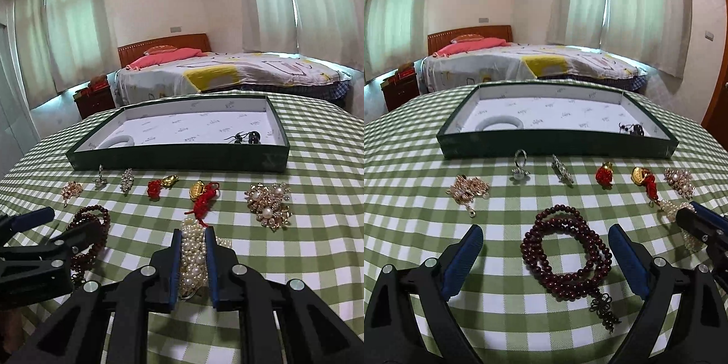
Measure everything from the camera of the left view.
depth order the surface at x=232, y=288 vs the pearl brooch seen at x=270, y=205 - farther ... pearl brooch seen at x=270, y=205
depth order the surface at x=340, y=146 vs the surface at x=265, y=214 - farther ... surface at x=340, y=146
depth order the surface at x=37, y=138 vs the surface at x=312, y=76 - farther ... surface at x=37, y=138
